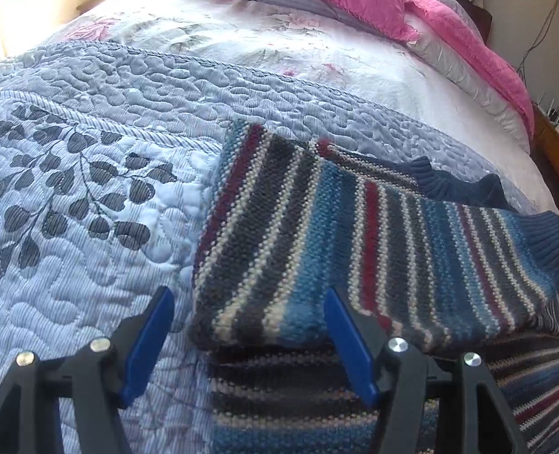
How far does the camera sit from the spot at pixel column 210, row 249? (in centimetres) 16.4 centimetres
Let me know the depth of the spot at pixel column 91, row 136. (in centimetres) 19.2 centimetres
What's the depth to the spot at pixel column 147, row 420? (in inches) 4.5 inches
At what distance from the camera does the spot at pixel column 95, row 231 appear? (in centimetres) 15.5 centimetres
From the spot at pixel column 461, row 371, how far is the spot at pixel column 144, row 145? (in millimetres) 257 millimetres
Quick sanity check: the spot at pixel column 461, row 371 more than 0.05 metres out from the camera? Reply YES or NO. YES
